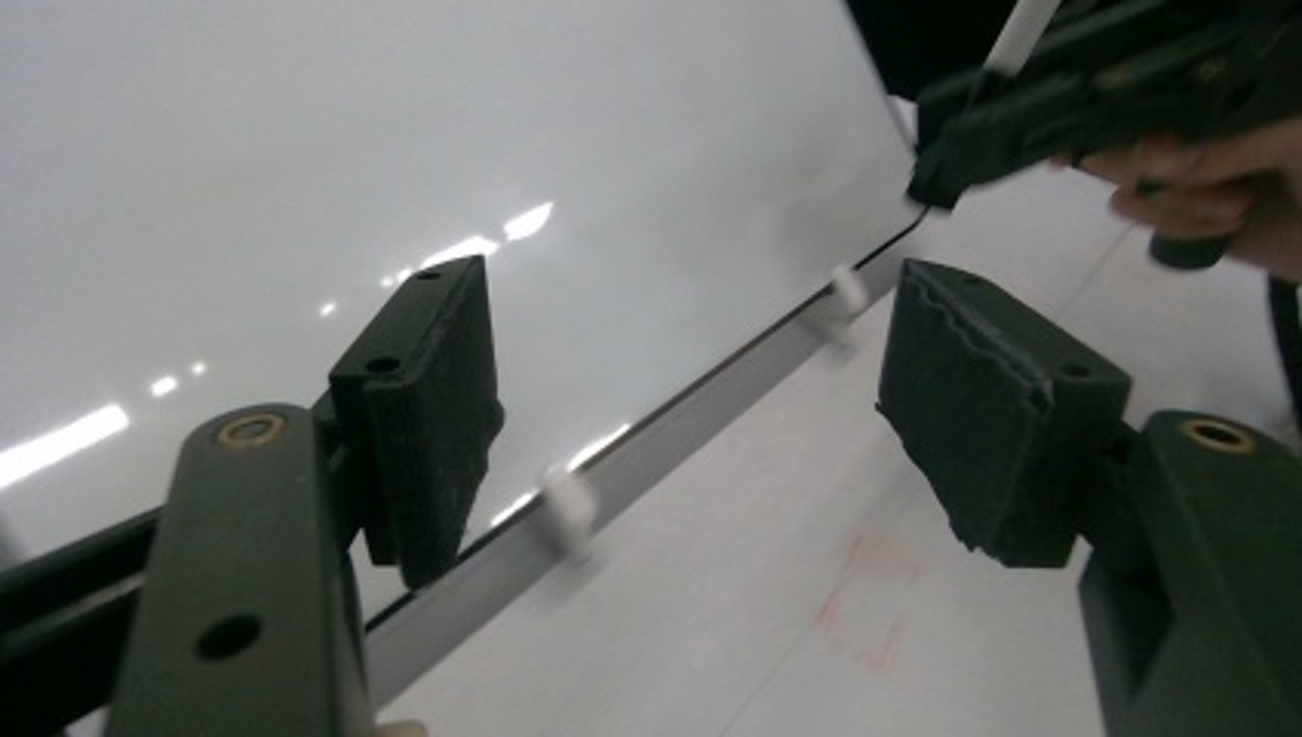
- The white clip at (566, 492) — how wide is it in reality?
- 1.5 cm
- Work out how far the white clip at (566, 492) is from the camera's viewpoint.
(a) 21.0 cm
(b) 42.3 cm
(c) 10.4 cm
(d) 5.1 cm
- a
